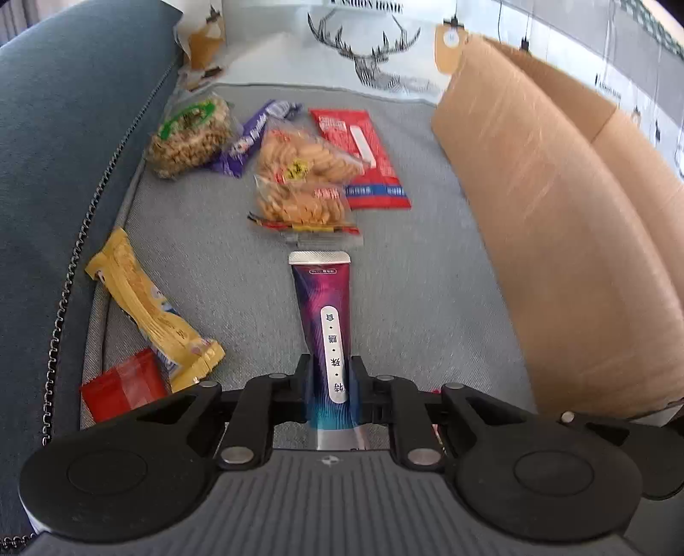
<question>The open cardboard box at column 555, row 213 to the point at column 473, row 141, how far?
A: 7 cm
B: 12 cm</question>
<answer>B</answer>
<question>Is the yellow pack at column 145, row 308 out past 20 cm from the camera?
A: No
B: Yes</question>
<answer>A</answer>
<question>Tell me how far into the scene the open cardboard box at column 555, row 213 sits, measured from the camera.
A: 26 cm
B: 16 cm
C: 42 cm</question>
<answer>B</answer>
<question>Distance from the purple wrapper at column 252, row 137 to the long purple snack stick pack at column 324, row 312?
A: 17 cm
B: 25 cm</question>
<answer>A</answer>
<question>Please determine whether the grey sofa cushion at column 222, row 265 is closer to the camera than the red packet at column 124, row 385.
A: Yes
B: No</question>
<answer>B</answer>
